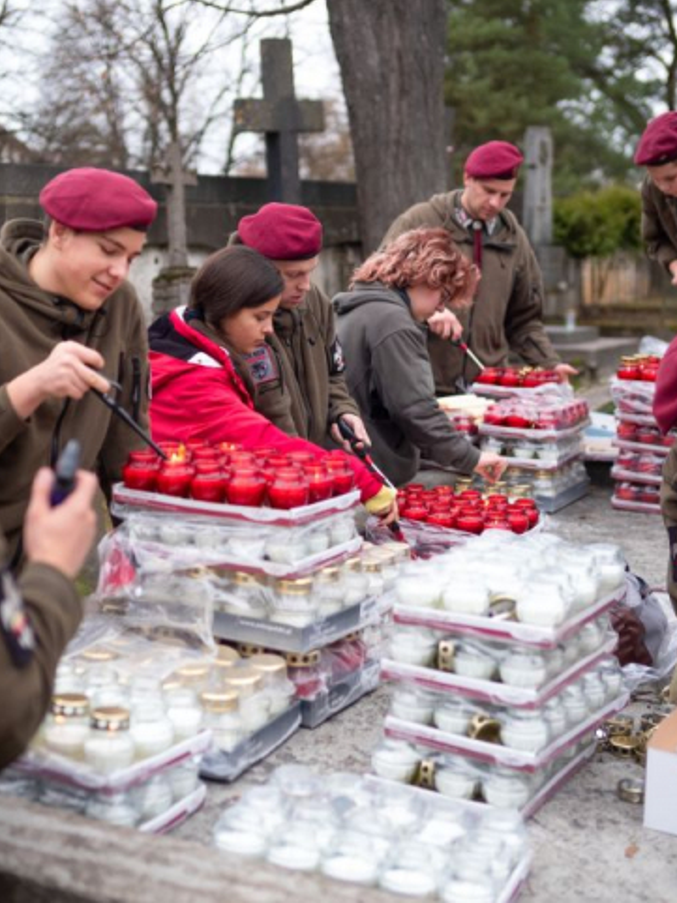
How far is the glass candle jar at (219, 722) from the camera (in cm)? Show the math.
Edges: (218, 687), (230, 749)
True size: about 16.8 cm
Apparent size = sqrt((230 - 218)^2 + (749 - 687)^2) = 63 px
Focal length: about 1240 px
Depth = focal length * true size / apparent size = 1240 * 16.8 / 63 = 330.7 cm
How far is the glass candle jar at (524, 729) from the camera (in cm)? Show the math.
Edges: (499, 732), (549, 732)
True size: about 12.4 cm
Apparent size = 549 - 499 = 50 px
Depth = focal length * true size / apparent size = 1240 * 12.4 / 50 = 307.5 cm
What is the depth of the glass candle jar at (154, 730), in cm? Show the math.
Edges: (151, 693), (151, 755)
True size: about 14.9 cm
Apparent size = 755 - 693 = 62 px
Depth = focal length * true size / apparent size = 1240 * 14.9 / 62 = 298.0 cm
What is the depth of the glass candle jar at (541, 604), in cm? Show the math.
Edges: (515, 605), (567, 605)
True size: about 12.5 cm
Apparent size = 567 - 515 = 52 px
Depth = focal length * true size / apparent size = 1240 * 12.5 / 52 = 298.1 cm
